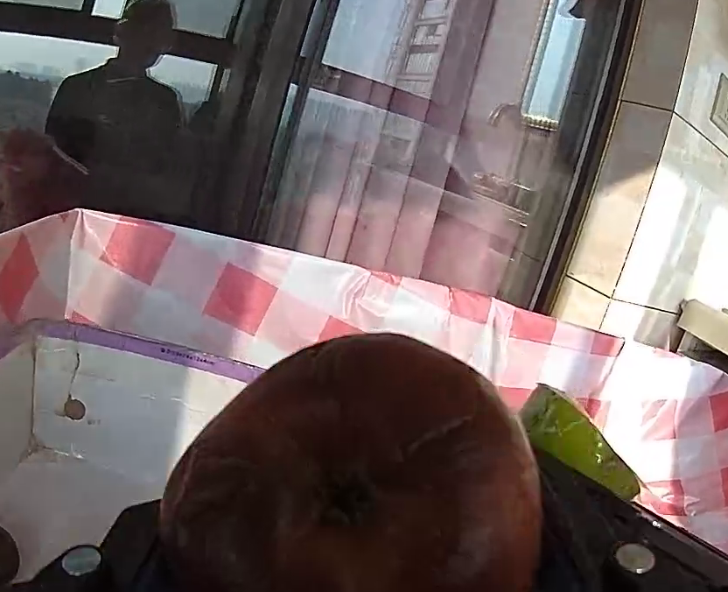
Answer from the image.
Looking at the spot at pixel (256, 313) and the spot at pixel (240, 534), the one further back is the spot at pixel (256, 313).
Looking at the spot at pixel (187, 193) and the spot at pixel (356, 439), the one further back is the spot at pixel (187, 193).
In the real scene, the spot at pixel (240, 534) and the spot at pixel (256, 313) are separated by 0.451 m, point to point.
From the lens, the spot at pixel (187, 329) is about 0.495 m away.
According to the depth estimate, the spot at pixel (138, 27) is 0.504 m from the camera.
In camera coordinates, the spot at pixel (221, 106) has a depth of 0.538 m.
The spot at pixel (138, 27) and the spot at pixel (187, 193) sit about 0.202 m from each other.
